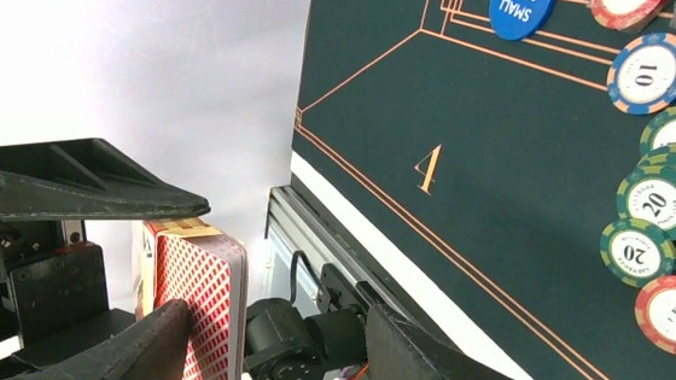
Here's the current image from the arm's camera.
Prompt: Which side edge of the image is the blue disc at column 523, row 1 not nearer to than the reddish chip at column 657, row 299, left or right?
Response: right

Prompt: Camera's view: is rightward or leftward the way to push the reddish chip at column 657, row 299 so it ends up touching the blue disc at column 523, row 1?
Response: leftward

